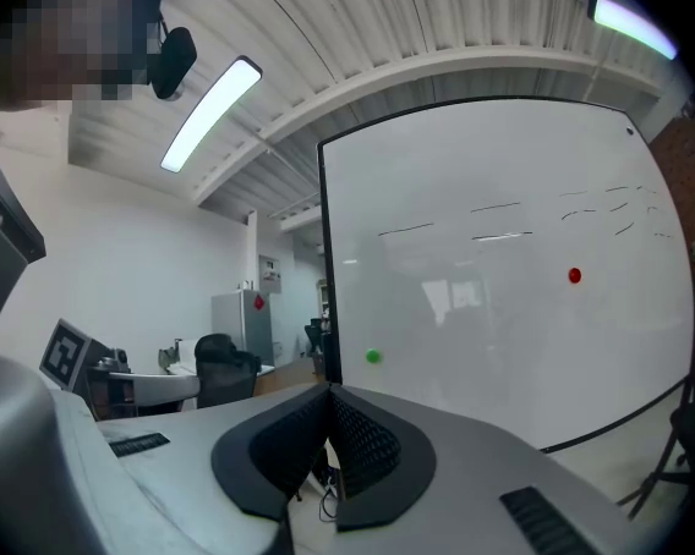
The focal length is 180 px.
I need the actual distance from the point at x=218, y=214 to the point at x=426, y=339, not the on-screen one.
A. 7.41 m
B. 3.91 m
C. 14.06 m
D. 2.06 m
B. 3.91 m
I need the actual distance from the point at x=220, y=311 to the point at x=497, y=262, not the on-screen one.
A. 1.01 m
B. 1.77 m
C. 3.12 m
C. 3.12 m
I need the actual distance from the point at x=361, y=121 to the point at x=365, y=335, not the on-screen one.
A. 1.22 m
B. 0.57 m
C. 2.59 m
C. 2.59 m
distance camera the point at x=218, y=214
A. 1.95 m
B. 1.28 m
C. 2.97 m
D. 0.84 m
C. 2.97 m
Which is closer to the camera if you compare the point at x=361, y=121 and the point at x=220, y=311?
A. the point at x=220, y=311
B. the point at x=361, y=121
B. the point at x=361, y=121
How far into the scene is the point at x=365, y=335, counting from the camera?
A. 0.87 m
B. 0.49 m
B. 0.49 m
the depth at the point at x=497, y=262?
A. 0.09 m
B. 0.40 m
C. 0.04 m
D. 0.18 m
B. 0.40 m
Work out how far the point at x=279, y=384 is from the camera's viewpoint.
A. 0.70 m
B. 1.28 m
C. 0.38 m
B. 1.28 m
